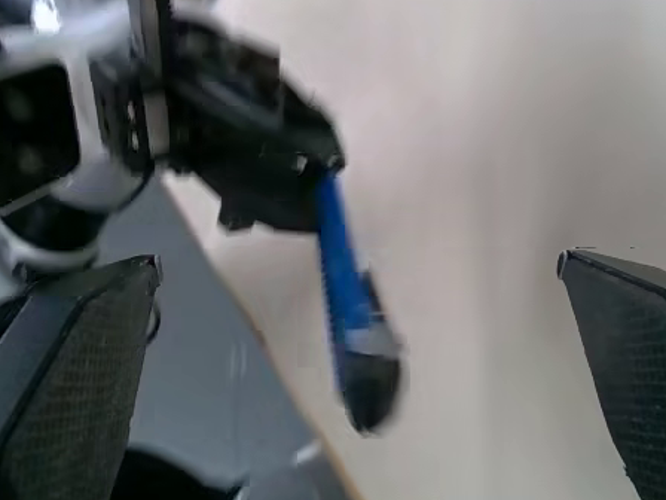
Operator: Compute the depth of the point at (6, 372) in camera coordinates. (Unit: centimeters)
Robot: About 6.2 cm from the camera.
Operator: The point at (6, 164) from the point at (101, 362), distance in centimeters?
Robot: Looks like 11.8 cm.
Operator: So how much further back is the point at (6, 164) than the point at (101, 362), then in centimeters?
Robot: My estimate is 9.0 cm.
